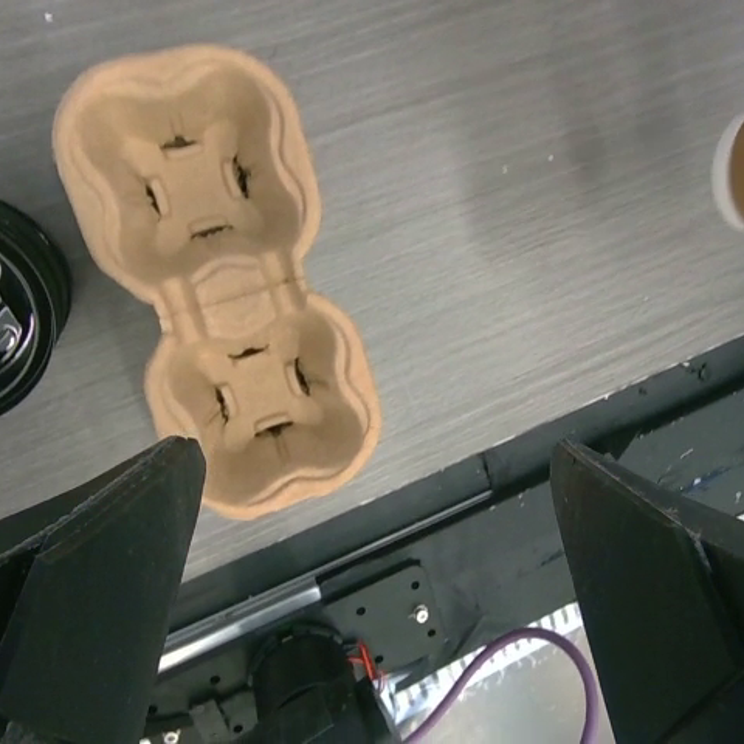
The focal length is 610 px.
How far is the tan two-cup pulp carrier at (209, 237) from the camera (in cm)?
27.3
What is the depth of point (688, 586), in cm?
8.3
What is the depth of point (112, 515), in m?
0.100
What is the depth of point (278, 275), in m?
0.287
